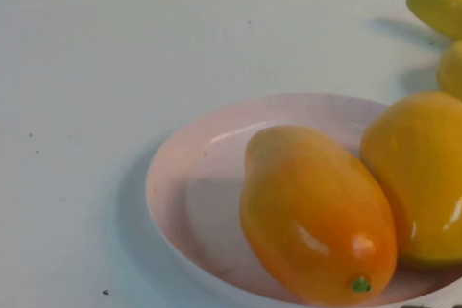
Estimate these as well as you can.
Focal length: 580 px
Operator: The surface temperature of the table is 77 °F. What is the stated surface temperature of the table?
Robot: 77 °F
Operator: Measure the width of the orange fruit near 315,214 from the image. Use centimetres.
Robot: 6.5
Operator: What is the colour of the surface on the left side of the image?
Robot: The surface is a pale, greyish white.
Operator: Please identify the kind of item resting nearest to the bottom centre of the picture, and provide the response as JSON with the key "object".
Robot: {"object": "fruit"}
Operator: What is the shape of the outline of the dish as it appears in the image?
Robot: Oval
